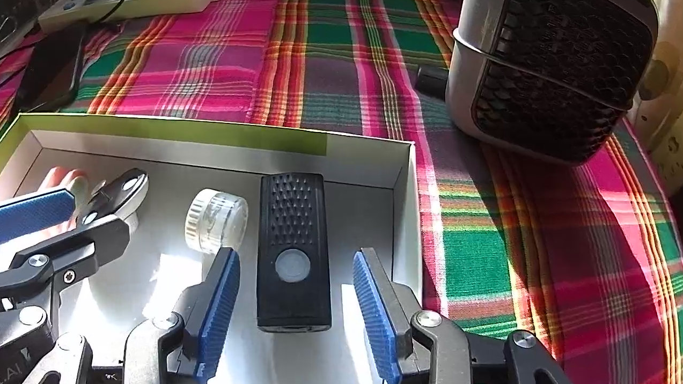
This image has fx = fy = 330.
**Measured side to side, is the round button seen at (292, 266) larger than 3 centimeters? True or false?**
false

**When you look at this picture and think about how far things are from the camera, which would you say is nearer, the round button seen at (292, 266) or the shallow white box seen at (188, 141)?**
round button

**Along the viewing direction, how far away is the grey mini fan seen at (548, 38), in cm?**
11.1

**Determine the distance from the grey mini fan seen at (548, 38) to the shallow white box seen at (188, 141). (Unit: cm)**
18.2

